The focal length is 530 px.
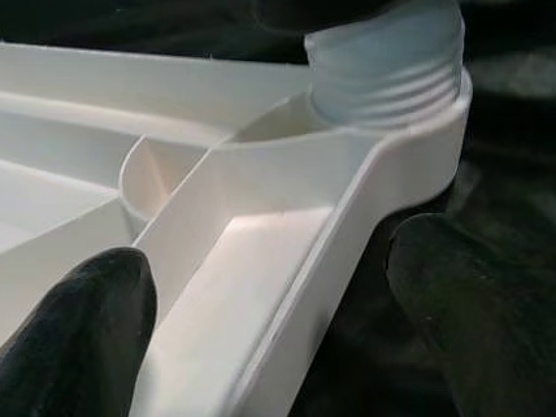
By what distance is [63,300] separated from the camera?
73mm

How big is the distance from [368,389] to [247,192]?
7.2 cm

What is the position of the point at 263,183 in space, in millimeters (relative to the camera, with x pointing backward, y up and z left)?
(-169, 8, 5)

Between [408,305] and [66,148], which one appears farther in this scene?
[66,148]

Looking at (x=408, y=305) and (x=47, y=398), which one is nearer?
(x=47, y=398)

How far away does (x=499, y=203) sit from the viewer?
6.81 inches

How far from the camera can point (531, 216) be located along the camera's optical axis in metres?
0.167

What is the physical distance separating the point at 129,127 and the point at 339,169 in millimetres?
114

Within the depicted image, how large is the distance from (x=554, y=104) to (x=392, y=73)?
90 millimetres

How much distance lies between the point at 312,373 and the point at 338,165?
0.060 m

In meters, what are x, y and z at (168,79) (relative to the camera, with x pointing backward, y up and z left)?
(-0.216, 0.054, 0.046)

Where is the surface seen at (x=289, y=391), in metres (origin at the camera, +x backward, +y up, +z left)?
(-0.126, -0.043, -0.002)

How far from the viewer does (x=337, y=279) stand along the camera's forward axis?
143mm

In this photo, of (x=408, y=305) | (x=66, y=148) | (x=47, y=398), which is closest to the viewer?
(x=47, y=398)

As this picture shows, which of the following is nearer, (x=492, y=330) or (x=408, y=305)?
(x=492, y=330)

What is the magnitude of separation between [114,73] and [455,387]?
19.4cm

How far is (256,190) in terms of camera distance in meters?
0.171

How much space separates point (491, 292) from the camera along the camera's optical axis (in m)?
0.076

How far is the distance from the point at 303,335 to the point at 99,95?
0.167 metres

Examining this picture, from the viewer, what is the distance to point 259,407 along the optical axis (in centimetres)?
11.2

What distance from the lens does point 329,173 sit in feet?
0.532

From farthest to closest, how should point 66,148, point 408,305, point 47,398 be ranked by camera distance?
point 66,148, point 408,305, point 47,398

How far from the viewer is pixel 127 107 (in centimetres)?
23.6
